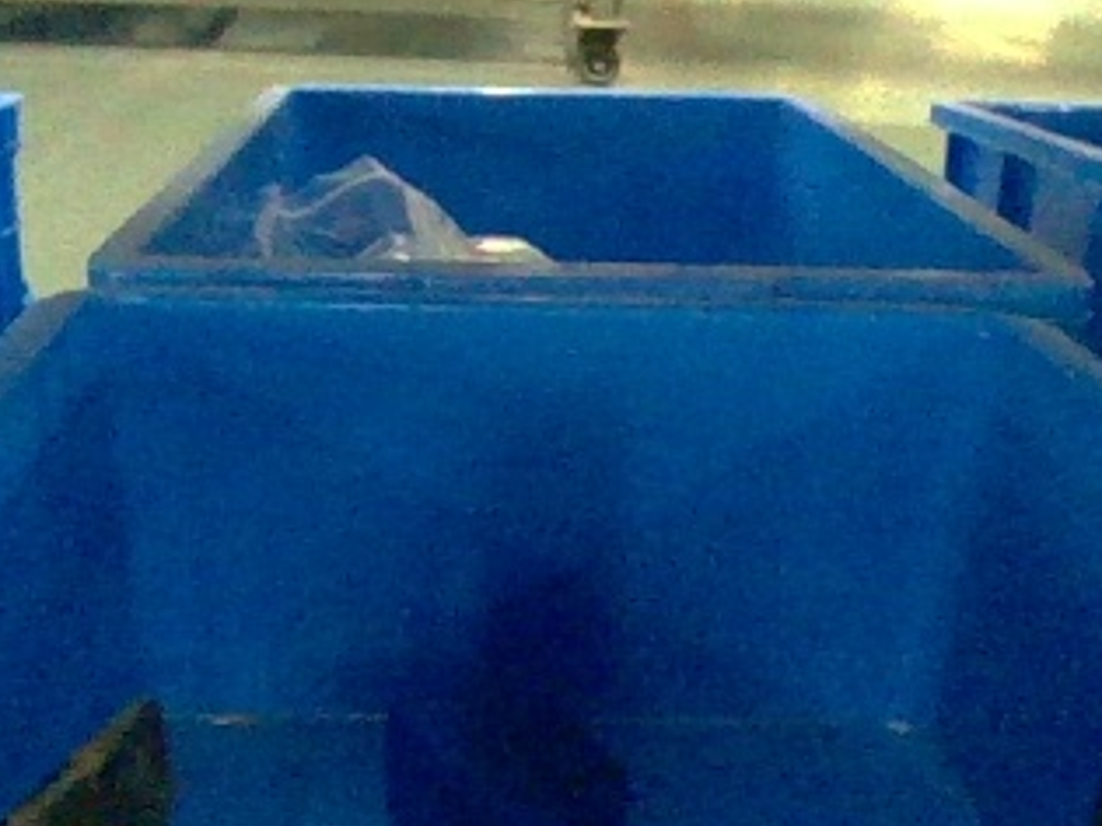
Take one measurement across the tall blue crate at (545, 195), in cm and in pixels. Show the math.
Real size: about 34.5 cm
Edge pixels: (172, 182), (980, 211)
Size in the image = sqrt((980 - 172)^2 + (211 - 182)^2) = 809 px
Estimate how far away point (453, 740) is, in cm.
42.6
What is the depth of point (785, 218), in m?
0.866
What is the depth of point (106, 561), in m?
0.455
